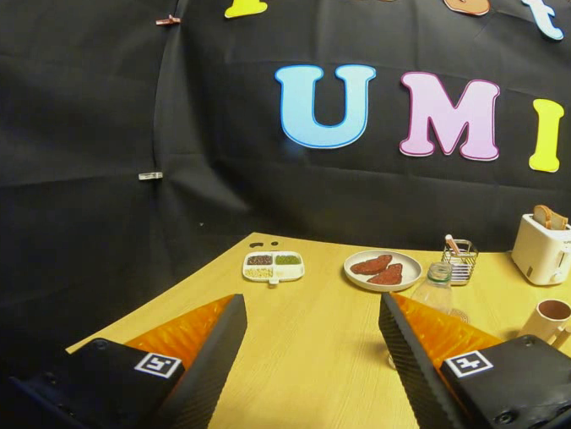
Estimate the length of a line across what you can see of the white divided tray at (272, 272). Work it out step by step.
True span ≈ 16.5 cm
Edge pixels: (242, 268), (304, 266)
Apparent span = sqrt((304 - 242)^2 + (268 - 266)^2) = 62 px
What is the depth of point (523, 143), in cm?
83.4
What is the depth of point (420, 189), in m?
0.900
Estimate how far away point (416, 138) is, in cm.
88.4
